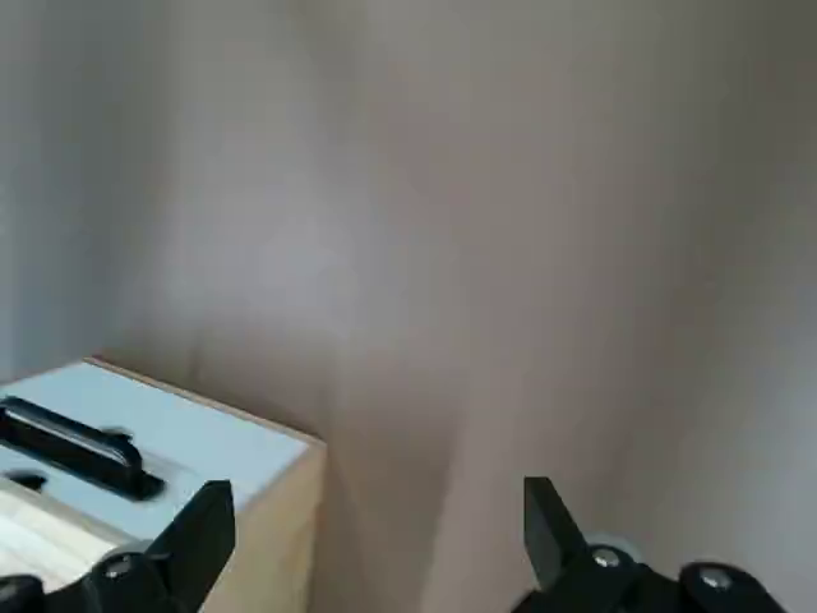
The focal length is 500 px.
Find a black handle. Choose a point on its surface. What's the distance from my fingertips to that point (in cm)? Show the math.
Where the fingertips would meet: pixel (383, 482), depth ≈ 15.6 cm
Black handle: pixel (100, 459), depth ≈ 41.4 cm
Ahead = object depth − fingertip depth = 41.4 − 15.6 = 25.8 cm
Right of the fingertips ≈ -25.3 cm
Down from the fingertips ≈ 7.2 cm
Distance = √(ahead² + right² + down²) = √(25.8² + (-25.3)² + 7.2²) = 36.8 cm
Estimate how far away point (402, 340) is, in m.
0.478
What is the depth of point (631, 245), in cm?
39.1
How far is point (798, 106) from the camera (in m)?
0.337
